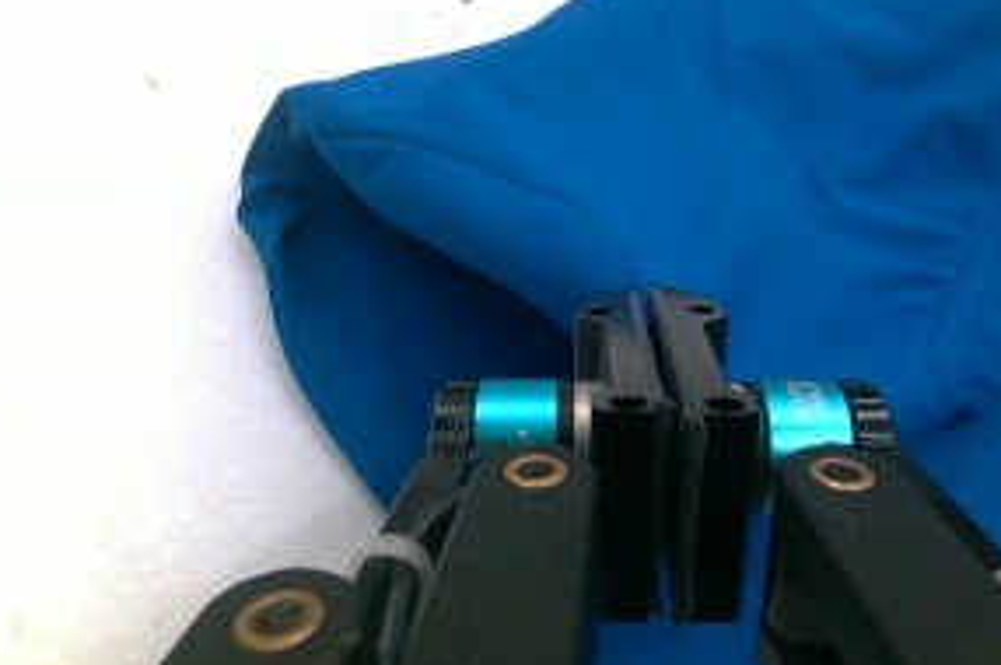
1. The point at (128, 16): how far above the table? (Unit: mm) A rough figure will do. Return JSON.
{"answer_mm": 0}
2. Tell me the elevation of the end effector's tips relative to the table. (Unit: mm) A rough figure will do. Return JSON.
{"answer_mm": 61}
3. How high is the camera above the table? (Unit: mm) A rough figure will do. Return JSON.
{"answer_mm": 157}
